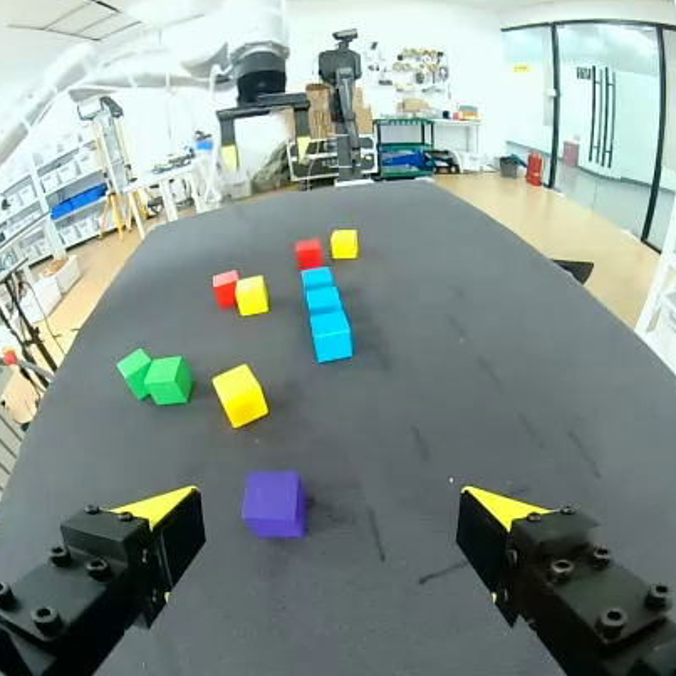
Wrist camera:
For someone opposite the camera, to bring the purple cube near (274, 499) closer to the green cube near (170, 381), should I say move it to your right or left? right
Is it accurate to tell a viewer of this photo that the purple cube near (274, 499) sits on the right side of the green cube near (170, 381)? yes
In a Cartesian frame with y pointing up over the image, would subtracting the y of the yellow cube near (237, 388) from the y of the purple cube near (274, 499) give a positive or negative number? negative
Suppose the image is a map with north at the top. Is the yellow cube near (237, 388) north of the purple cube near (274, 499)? yes
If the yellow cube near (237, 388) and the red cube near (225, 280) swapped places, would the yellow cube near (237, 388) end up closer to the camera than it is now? no
